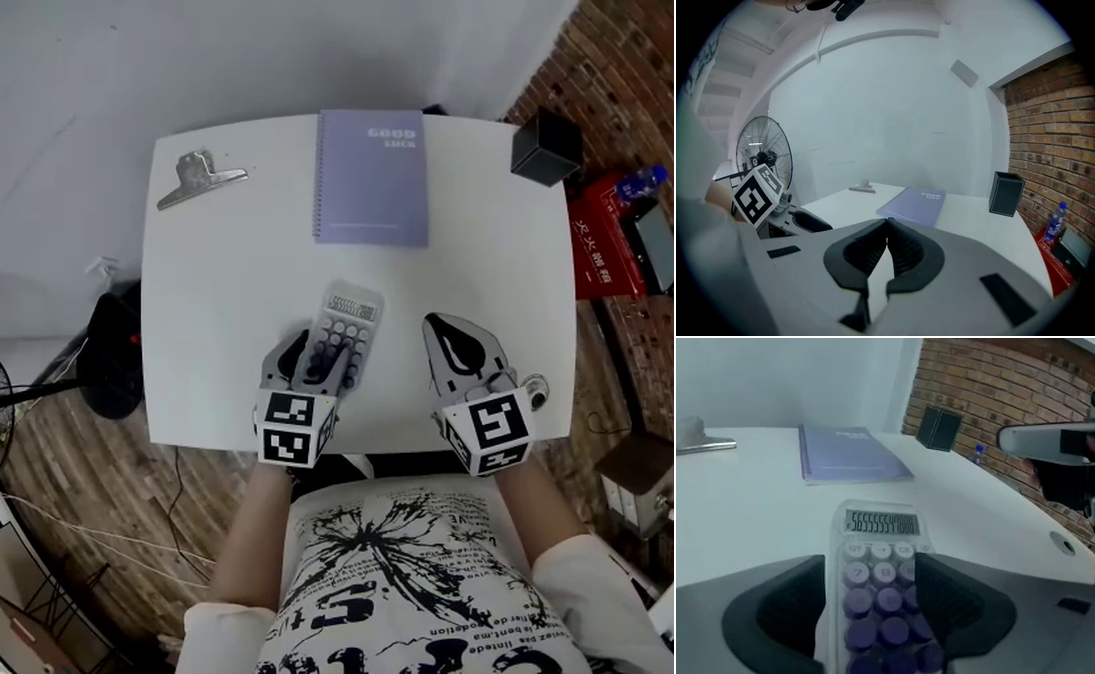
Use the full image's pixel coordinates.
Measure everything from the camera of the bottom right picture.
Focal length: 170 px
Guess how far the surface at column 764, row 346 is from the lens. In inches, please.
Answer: 13.9 in.
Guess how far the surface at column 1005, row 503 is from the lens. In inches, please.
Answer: 14.2 in.
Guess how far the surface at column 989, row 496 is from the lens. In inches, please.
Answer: 14.4 in.
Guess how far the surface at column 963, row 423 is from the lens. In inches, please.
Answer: 38.0 in.
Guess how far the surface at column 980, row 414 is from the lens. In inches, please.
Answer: 35.2 in.
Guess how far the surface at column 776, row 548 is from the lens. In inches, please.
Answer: 6.3 in.
